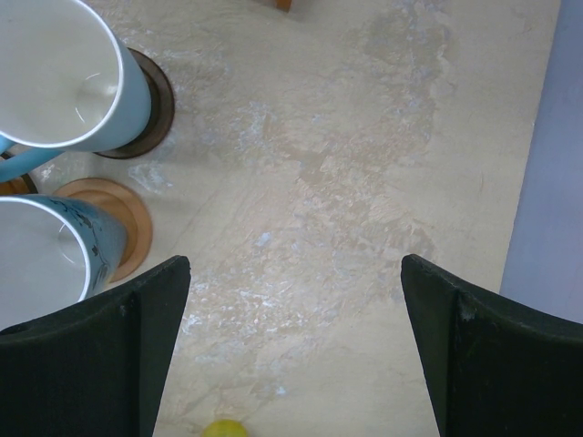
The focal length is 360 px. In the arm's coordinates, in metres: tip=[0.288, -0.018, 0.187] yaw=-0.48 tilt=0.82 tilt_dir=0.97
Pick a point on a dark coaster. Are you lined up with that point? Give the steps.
Dark coaster: pixel (158, 127)
Spot straight below the gripper: (270, 224)
Error right in the image ≈ -0.093 m
Error up in the image ≈ 0.083 m
Image right, in the arm's axes = (cos(yaw), sin(yaw)) = (cos(-0.48), sin(-0.48)) = (0.887, -0.462)
Image up, in the arm's axes = (-sin(yaw), cos(yaw)) = (0.462, 0.887)
Move = error right × image right + error up × image up = -0.093 × (0.887, -0.462) + 0.083 × (0.462, 0.887) = (-0.044, 0.117) m
Goal = tip + move = (0.288, -0.018) + (-0.044, 0.117) = (0.244, 0.099) m
Length of the move = √((-0.044)² + 0.117²) = 0.125 m
Lined up (within 0.02 m)? 0.125 ≥ 0.02, so no
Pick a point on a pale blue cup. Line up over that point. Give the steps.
Pale blue cup: pixel (76, 93)
Spot straight below the gripper: (270, 224)
Error right in the image ≈ -0.151 m
Error up in the image ≈ 0.105 m
Image right, in the arm's axes = (cos(yaw), sin(yaw)) = (cos(-0.48), sin(-0.48)) = (0.887, -0.462)
Image up, in the arm's axes = (-sin(yaw), cos(yaw)) = (0.462, 0.887)
Move = error right × image right + error up × image up = -0.151 × (0.887, -0.462) + 0.105 × (0.462, 0.887) = (-0.085, 0.163) m
Goal = tip + move = (0.288, -0.018) + (-0.085, 0.163) = (0.203, 0.145) m
Length of the move = √((-0.085)² + 0.163²) = 0.184 m
Lined up already (within 0.02 m)? 0.184 ≥ 0.02, so no
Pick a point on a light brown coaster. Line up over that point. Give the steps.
Light brown coaster: pixel (114, 198)
Spot straight below the gripper: (270, 224)
Error right in the image ≈ -0.131 m
Error up in the image ≈ 0.024 m
Image right, in the arm's axes = (cos(yaw), sin(yaw)) = (cos(-0.48), sin(-0.48)) = (0.887, -0.462)
Image up, in the arm's axes = (-sin(yaw), cos(yaw)) = (0.462, 0.887)
Move = error right × image right + error up × image up = -0.131 × (0.887, -0.462) + 0.024 × (0.462, 0.887) = (-0.105, 0.082) m
Goal = tip + move = (0.288, -0.018) + (-0.105, 0.082) = (0.183, 0.064) m
Length of the move = √((-0.105)² + 0.082²) = 0.133 m
Lined up already (within 0.02 m)? 0.133 ≥ 0.02, so no
